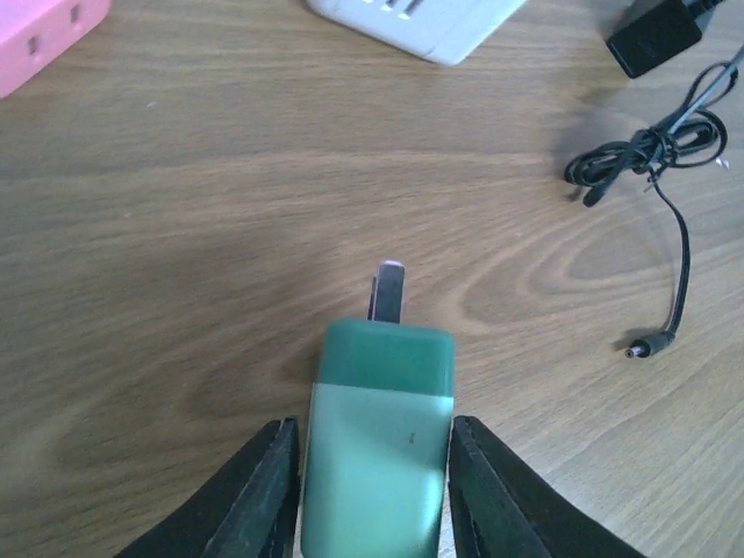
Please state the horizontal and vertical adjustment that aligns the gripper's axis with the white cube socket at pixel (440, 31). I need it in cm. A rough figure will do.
Shift 2 centimetres to the right and 8 centimetres up.
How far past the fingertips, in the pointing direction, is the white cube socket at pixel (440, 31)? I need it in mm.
Roughly 95 millimetres.
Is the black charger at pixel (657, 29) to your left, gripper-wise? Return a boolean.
false
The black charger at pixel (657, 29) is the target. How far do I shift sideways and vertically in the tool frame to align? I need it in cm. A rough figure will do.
The in-plane displacement from the gripper axis to the black charger at pixel (657, 29) amounts to 14 centimetres to the right and 9 centimetres up.
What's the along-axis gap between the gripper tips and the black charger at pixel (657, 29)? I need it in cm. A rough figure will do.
17 centimetres along the approach axis.
